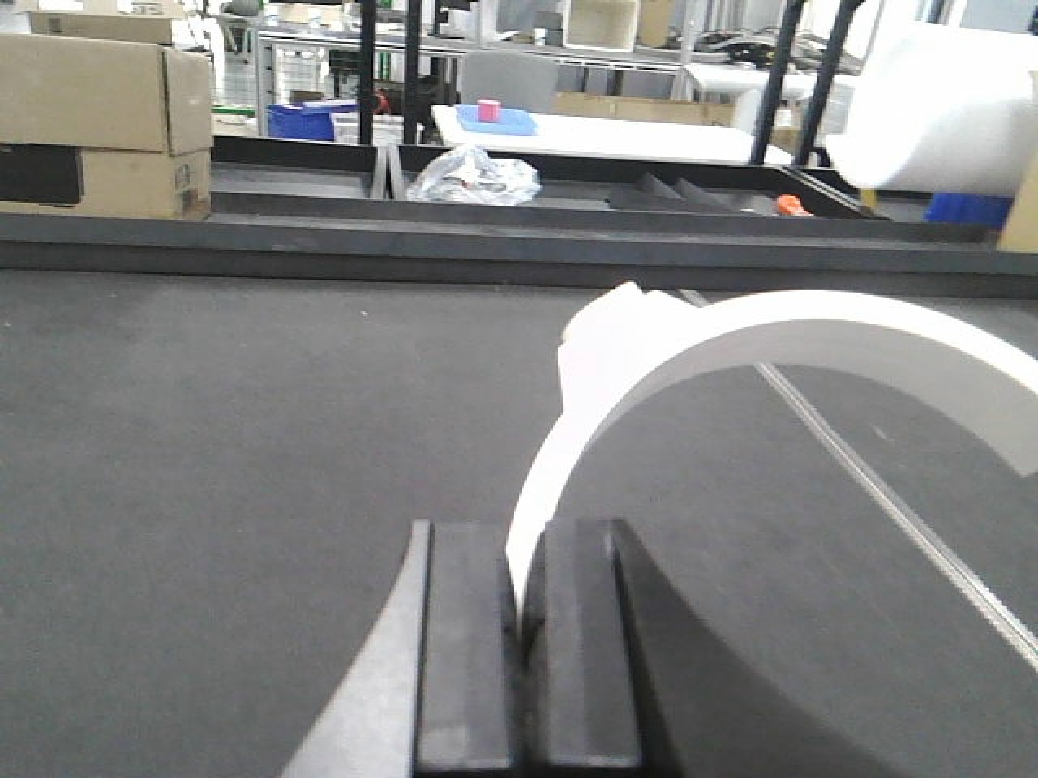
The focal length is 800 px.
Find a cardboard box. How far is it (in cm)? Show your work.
Pixel: (85, 93)
Edge pixels: (102, 148), (109, 41)
Apparent size = √((109 - 102)² + (148 - 41)²) = 107 px
Real size ≈ 12.8 cm
Distance = focal length × real size / apparent size = 800 × 12.8 / 107 = 95.7 cm
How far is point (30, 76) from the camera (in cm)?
97.6
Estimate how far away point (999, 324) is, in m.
1.176
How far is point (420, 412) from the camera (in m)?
0.825
